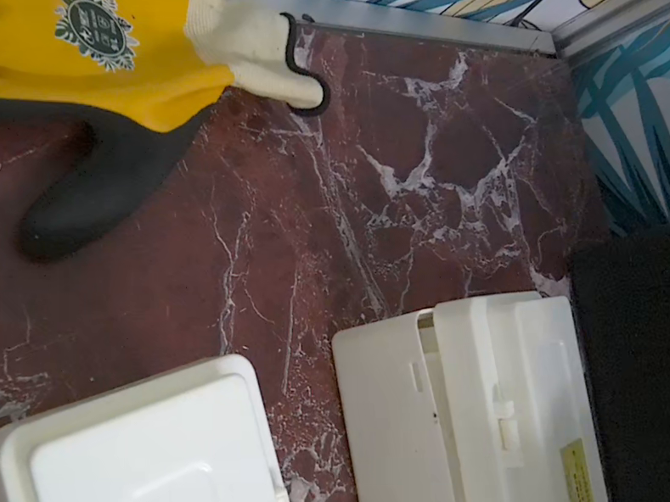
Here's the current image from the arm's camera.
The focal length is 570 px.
In the real scene, point x=464, y=25 and point x=183, y=467 are separated by 49 cm, point to point.
Of point x=134, y=459 and point x=585, y=180, the one with the larger depth is point x=585, y=180.
The range offset of point x=439, y=111 beyond point x=105, y=400 is 31 cm.
